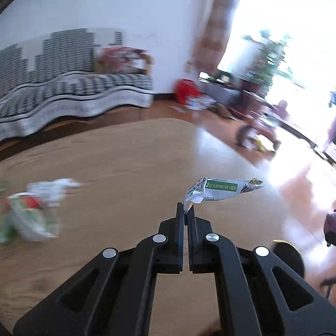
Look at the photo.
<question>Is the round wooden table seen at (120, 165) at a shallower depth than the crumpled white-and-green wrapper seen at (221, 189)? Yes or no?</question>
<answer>No.</answer>
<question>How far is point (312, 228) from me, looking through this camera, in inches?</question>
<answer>30 in.</answer>
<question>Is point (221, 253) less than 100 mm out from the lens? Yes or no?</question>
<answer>Yes.</answer>
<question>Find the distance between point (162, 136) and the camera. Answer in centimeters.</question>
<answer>47 cm.</answer>
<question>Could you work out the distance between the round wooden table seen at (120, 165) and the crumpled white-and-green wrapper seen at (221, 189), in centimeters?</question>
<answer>27 cm.</answer>
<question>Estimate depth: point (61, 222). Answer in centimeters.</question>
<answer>22 cm.</answer>
